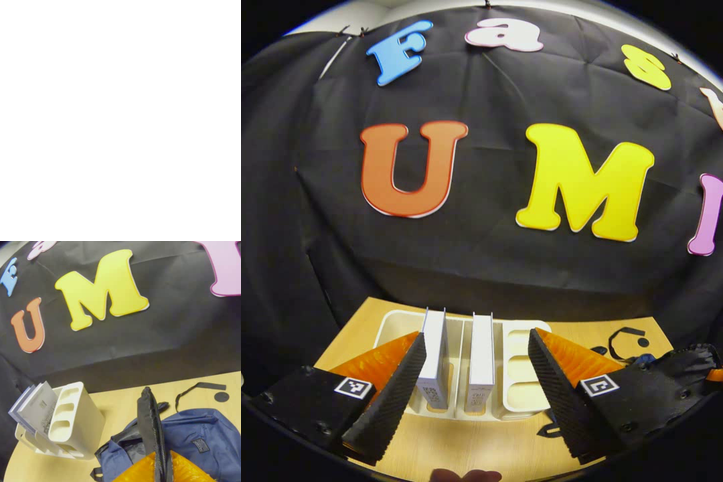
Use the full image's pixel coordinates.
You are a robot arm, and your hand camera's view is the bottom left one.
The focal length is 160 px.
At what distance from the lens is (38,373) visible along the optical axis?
948mm

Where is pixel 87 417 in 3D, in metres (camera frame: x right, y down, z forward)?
(-0.117, 0.204, 0.512)

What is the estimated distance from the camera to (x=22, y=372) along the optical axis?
101.2cm

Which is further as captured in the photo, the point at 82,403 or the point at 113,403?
the point at 113,403

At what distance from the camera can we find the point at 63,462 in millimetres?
481

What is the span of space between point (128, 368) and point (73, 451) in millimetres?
438

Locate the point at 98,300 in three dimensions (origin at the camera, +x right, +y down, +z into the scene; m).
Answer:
(-0.098, -0.276, 0.610)

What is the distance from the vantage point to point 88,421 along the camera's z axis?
50.8 centimetres

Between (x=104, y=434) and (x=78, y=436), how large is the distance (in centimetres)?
15.1

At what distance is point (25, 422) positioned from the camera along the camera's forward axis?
1.337 ft

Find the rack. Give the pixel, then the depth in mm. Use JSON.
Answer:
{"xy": [70, 425], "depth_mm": 420}

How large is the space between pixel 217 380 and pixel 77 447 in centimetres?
59.0

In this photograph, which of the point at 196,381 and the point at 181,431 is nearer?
the point at 181,431

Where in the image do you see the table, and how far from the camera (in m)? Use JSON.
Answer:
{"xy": [46, 478], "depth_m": 0.427}

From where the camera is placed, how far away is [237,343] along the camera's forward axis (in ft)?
1.59

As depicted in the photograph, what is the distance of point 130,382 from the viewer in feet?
2.46

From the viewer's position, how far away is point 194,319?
505 millimetres

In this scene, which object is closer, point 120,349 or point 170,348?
point 170,348

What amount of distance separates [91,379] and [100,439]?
36.3 centimetres
